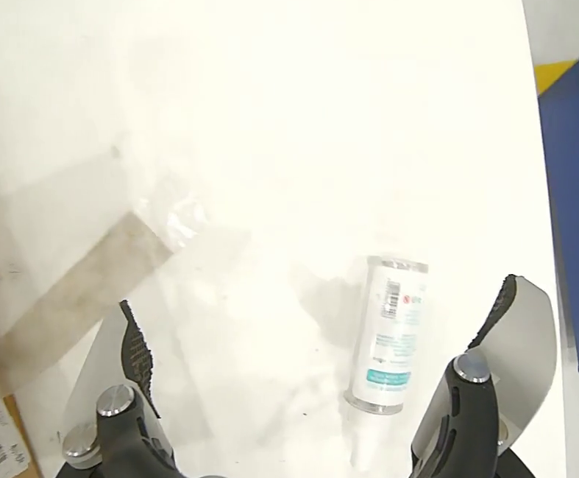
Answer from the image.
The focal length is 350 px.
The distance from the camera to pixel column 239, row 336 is 26 centimeters.
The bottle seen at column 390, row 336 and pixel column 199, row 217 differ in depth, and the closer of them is the bottle seen at column 390, row 336.
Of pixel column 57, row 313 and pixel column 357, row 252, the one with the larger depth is pixel column 57, row 313.
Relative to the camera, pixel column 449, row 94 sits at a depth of 24 centimeters.
